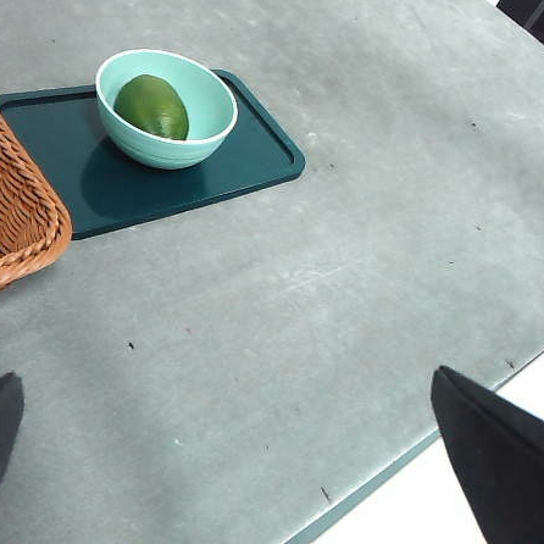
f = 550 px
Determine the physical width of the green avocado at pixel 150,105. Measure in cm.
6

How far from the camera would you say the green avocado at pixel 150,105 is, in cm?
46

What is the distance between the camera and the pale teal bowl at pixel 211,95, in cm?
50

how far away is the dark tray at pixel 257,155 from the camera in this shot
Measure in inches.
21

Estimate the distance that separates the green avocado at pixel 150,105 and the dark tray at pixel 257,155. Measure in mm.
128

